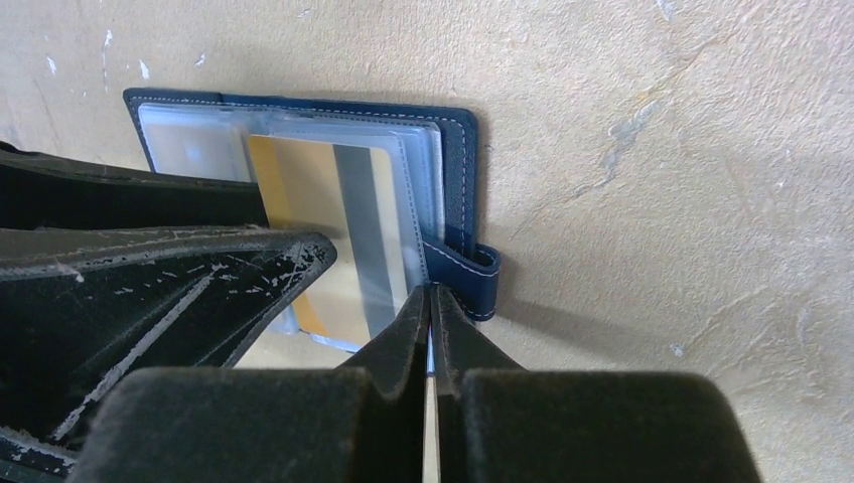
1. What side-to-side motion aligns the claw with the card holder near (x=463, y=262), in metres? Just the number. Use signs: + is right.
0.010
